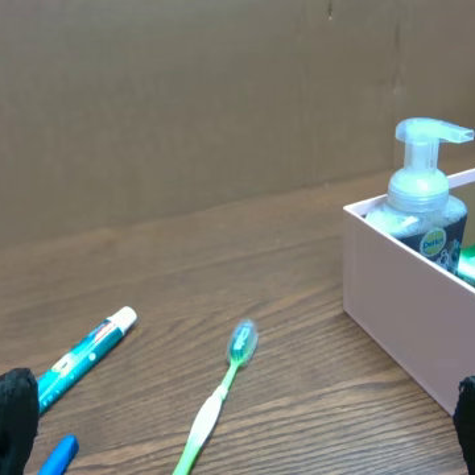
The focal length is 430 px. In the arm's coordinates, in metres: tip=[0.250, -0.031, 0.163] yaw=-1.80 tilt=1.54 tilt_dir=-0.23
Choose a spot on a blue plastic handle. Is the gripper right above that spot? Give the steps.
Blue plastic handle: pixel (65, 453)
Spot straight below the gripper: below the picture
Gap right in the picture ≈ -0.135 m
Gap up in the picture ≈ 0.108 m
Picture right, in the arm's axes = (cos(yaw), sin(yaw)) = (cos(-1.80), sin(-1.80)) = (-0.227, -0.974)
Picture up, in the arm's axes = (-sin(yaw), cos(yaw)) = (0.974, -0.227)
Move = gap right × picture right + gap up × picture up = -0.135 × (-0.227, -0.974) + 0.108 × (0.974, -0.227) = (0.136, 0.107) m
Target = tip + move = (0.250, -0.031) + (0.136, 0.107) = (0.386, 0.076) m
Length of the move = √(0.136² + 0.107²) = 0.173 m
Lined up (within 0.02 m)? 0.173 ≥ 0.02, so no
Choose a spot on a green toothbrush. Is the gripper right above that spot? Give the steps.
Green toothbrush: pixel (243, 341)
Spot straight below the gripper: below the picture
Gap right in the picture ≈ -0.021 m
Gap up in the picture ≈ 0.194 m
Picture right, in the arm's axes = (cos(yaw), sin(yaw)) = (cos(-1.80), sin(-1.80)) = (-0.227, -0.974)
Picture up, in the arm's axes = (-sin(yaw), cos(yaw)) = (0.974, -0.227)
Move = gap right × picture right + gap up × picture up = -0.021 × (-0.227, -0.974) + 0.194 × (0.974, -0.227) = (0.194, -0.024) m
Target = tip + move = (0.250, -0.031) + (0.194, -0.024) = (0.444, -0.055) m
Length of the move = √(0.194² + (-0.024)²) = 0.195 m
Lined up (within 0.02 m)? 0.195 ≥ 0.02, so no
